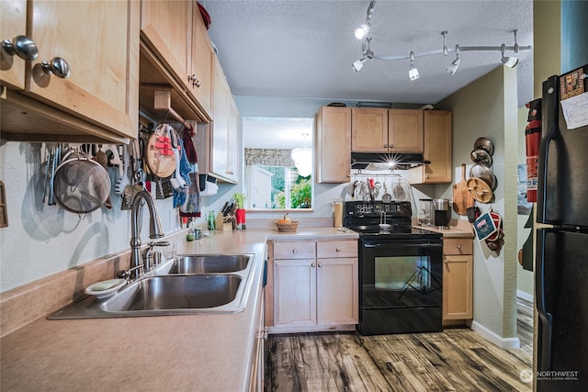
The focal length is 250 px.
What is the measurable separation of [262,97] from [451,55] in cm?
185

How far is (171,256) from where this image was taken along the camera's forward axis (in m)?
1.38

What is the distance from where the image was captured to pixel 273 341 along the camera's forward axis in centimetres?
224

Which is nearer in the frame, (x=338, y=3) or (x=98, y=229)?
(x=98, y=229)

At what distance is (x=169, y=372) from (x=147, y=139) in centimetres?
113

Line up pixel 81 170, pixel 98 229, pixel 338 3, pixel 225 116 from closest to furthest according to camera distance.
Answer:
pixel 81 170, pixel 98 229, pixel 338 3, pixel 225 116

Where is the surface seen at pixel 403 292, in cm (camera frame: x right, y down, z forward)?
(103, 90, 238)

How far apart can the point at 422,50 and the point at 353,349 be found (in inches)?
97.4

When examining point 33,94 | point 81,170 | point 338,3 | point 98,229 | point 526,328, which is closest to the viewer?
point 33,94

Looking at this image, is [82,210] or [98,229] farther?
[98,229]

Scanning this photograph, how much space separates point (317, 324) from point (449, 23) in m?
2.54

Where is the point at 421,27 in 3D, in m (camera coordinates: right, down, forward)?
(0.85, -1.13, 1.71)

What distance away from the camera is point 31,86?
386 millimetres

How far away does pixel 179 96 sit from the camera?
124 centimetres

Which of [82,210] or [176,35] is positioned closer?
[82,210]

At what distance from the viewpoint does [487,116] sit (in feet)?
7.73

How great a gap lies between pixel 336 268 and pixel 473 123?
1965 millimetres

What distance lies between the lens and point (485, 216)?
7.57ft

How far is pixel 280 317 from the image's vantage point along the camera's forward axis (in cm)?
232

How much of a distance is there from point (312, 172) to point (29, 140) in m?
2.54

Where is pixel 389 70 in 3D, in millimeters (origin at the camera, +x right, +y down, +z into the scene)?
(837, -1108, 2242)

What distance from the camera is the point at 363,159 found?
9.00 ft

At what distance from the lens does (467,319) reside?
250 cm
